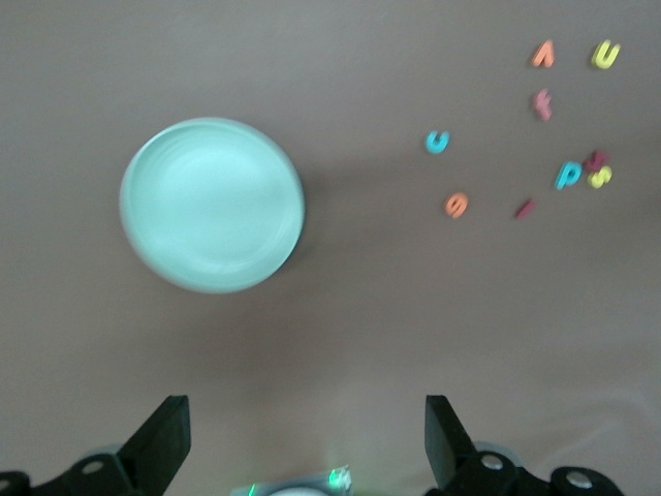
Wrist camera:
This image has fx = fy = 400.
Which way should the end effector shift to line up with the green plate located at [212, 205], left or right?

left

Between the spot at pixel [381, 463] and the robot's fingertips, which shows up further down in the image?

the spot at pixel [381, 463]

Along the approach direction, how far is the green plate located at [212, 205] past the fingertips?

31.1 centimeters

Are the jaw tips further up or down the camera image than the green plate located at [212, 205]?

down

